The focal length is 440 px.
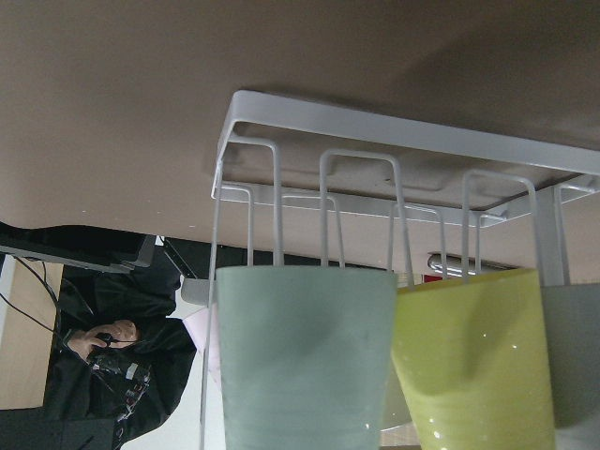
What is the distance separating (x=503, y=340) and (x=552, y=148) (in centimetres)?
11.4

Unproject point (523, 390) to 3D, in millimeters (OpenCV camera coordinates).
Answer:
(90, 65, 175)

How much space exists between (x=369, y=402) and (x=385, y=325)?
0.091 feet

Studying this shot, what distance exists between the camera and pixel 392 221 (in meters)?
0.34

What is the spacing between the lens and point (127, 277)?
1.34 meters

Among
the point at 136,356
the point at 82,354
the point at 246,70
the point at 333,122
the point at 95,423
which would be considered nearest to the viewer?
the point at 246,70

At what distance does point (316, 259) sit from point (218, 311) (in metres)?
0.49

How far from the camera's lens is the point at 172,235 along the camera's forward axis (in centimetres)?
52.3

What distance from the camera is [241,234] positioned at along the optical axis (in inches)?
19.78

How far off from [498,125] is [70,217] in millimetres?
404

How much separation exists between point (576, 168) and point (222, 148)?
18.4 centimetres

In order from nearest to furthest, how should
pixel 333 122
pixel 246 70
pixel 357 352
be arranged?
1. pixel 357 352
2. pixel 246 70
3. pixel 333 122

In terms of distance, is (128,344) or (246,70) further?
(128,344)

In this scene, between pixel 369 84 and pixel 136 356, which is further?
pixel 136 356

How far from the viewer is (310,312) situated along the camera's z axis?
14.7 centimetres

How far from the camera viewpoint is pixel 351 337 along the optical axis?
15.0cm

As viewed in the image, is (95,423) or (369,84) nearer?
(369,84)

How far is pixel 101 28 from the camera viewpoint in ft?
0.51

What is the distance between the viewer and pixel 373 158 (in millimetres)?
263

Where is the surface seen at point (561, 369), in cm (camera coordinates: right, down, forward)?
(11.6, 6.4, 19.4)

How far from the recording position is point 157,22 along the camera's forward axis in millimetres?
150

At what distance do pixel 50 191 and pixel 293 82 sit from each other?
26.9 centimetres

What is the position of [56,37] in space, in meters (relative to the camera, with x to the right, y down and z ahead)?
(-0.090, -0.070, 0.161)
